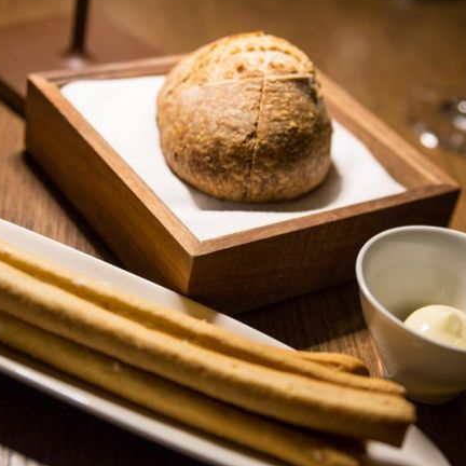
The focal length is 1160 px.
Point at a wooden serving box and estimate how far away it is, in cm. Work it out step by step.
Position in the image: (233, 254)
Edges: (26, 147), (443, 224)
Size in pixels = √((443 - 26)² + (224 - 147)²) = 424 px
Real size ≈ 21.4 cm
Depth = focal length × real size / size in pixels = 1160 × 21.4 / 424 = 58.5 cm
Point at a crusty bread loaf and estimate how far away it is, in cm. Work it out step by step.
Position in the image: (246, 121)
Edges: (170, 71), (326, 173)
Size in pixels = √((326 - 170)² + (173 - 71)²) = 186 px
Real size ≈ 9.6 cm
Depth = focal length × real size / size in pixels = 1160 × 9.6 / 186 = 59.9 cm
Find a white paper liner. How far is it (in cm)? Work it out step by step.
Position in the image: (191, 205)
Edges: (62, 92), (398, 192)
Size in pixels = √((398 - 62)² + (192 - 92)²) = 351 px
Real size ≈ 19.1 cm
Depth = focal length × real size / size in pixels = 1160 × 19.1 / 351 = 63.1 cm
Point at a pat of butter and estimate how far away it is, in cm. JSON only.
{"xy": [446, 326], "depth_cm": 53.0}
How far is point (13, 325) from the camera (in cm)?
48.5
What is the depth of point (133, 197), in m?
0.56
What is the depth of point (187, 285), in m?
0.54
